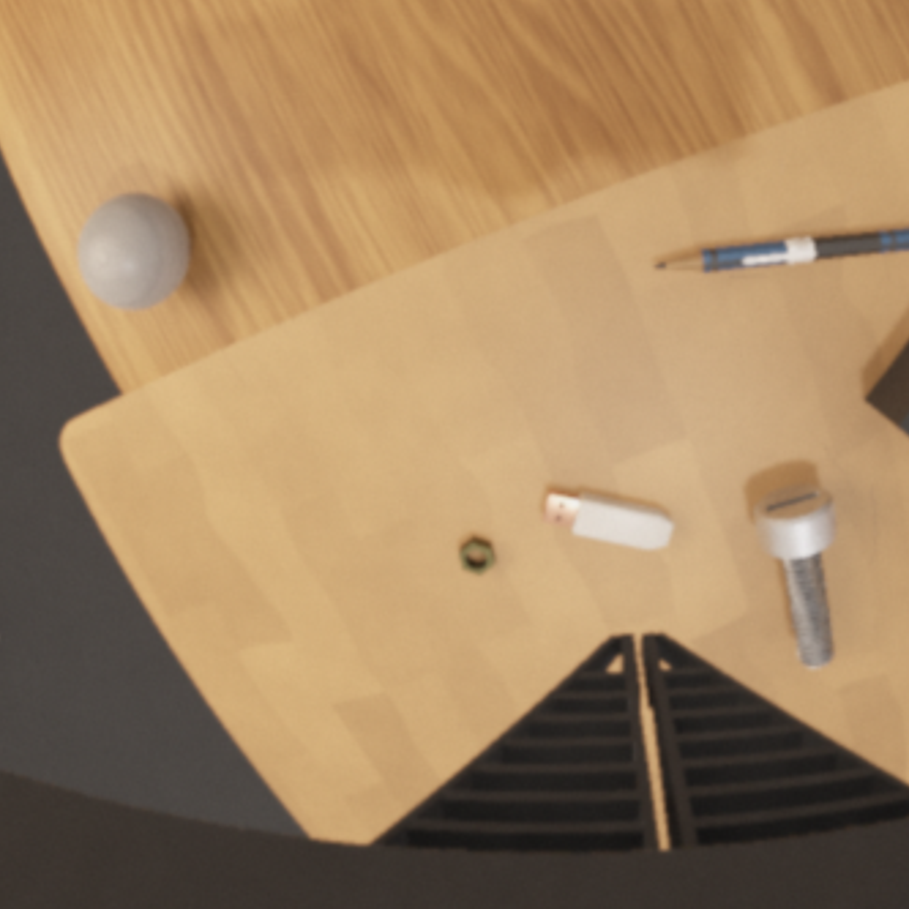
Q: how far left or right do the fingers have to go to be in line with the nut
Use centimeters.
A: 4.9 cm left
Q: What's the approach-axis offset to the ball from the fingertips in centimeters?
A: 12.1 cm
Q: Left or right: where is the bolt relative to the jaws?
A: Right
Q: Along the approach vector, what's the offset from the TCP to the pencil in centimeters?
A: 15.5 cm
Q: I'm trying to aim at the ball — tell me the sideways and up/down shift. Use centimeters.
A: 15.6 cm left, 5.5 cm up
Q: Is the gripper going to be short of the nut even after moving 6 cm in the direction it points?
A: Yes
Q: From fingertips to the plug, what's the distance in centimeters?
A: 16.0 cm
